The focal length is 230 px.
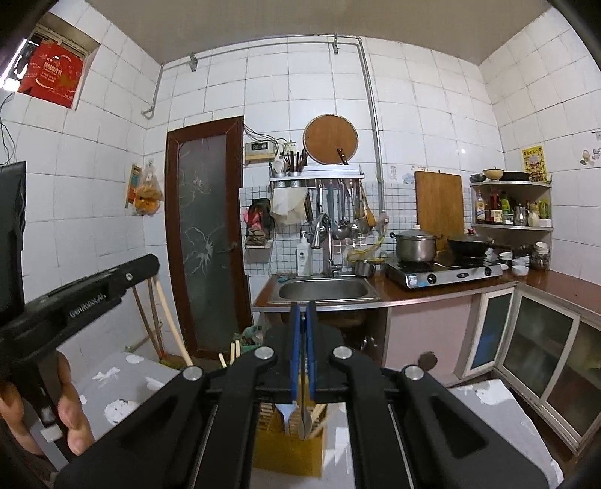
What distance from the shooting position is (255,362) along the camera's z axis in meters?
0.069

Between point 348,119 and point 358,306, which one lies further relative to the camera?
point 348,119

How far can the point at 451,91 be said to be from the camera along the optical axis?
4.420 feet

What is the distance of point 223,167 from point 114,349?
151.2cm

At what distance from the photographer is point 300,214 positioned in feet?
4.556

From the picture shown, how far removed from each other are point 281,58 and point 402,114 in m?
1.034

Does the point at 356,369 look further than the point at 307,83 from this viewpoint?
No

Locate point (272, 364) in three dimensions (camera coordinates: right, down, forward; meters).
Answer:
(-0.010, 0.040, 0.071)

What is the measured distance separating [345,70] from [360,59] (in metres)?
0.191

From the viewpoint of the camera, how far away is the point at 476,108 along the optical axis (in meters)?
1.349

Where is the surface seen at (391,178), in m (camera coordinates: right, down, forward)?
(0.623, -0.471, 1.459)

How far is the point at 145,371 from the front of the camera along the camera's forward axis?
449 mm

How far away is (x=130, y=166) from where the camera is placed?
4.431ft

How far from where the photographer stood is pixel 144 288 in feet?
4.993

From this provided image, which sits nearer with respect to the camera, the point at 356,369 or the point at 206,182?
the point at 356,369

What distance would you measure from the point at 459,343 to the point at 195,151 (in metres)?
2.213

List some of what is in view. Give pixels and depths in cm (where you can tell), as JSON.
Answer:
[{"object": "brown door", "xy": [205, 233], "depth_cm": 157.4}, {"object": "thin metal utensil", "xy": [303, 416]}]

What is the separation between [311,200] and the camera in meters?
1.439
